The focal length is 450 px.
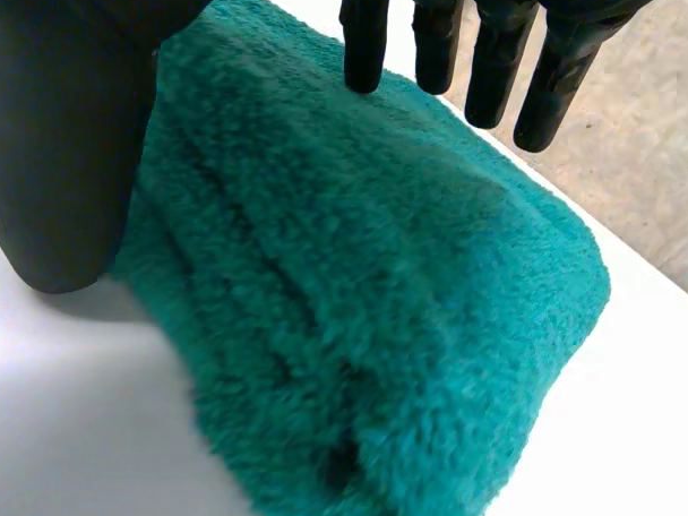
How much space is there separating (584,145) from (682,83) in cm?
14.0

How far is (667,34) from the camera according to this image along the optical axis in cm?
60.7

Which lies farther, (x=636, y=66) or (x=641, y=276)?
(x=636, y=66)

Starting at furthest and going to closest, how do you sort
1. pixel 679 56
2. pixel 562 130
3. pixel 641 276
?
pixel 562 130, pixel 679 56, pixel 641 276

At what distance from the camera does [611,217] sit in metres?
0.652

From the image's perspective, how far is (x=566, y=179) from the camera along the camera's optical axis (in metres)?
0.700

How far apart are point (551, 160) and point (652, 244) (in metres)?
0.198

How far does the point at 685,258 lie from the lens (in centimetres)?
58.6

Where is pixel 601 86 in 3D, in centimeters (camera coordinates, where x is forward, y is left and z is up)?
(66.7, -39.3, 26.1)

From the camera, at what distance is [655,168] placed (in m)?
0.613

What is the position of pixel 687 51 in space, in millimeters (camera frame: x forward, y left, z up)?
(591, -465, 280)

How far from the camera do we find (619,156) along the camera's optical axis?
2.121ft

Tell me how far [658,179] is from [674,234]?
8.1 centimetres

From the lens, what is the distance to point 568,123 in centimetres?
69.8

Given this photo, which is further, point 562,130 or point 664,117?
point 562,130

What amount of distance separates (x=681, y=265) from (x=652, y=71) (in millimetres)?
276

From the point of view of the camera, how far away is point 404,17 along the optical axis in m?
0.802

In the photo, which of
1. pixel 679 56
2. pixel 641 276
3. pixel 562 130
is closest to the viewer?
pixel 641 276

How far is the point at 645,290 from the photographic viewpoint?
1.363 feet

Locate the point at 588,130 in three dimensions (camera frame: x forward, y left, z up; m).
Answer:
(0.679, -0.379, 0.197)

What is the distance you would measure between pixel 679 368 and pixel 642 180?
44.5 cm

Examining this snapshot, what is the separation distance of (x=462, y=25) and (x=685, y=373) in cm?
76.5

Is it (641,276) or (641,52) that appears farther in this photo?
(641,52)
